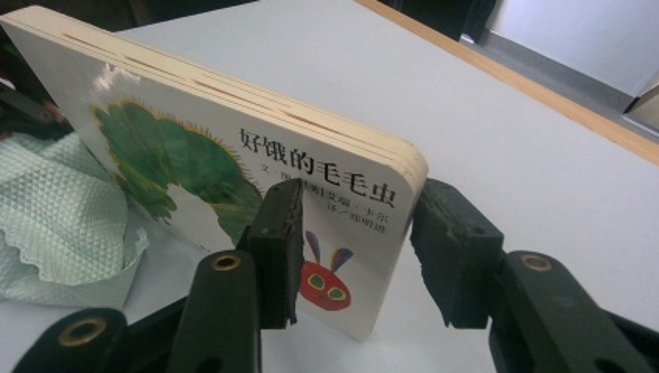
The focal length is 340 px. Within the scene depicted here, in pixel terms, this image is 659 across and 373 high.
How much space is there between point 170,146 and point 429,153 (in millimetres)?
200

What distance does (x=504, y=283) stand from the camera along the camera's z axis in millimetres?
67

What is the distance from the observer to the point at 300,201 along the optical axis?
0.092 metres

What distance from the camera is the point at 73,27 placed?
12.9cm

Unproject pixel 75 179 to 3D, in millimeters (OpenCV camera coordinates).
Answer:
(-147, -4, 194)

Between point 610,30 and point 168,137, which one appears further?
point 610,30

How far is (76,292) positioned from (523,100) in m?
0.385

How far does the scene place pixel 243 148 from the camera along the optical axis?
102 mm

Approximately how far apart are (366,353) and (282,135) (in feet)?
0.436

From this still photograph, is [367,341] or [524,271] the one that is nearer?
[524,271]

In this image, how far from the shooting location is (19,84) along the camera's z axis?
8.37 inches

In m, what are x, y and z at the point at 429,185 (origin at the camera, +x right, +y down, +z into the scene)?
(0.028, 0.000, 0.094)

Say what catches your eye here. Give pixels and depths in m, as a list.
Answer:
- board book [235,177]: 0.124 m

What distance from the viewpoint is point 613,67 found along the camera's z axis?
160.0 cm

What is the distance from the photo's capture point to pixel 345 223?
10.2 cm

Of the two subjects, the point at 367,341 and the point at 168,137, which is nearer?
the point at 168,137

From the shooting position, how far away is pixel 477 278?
0.073 m

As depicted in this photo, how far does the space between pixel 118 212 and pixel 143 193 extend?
0.031 meters
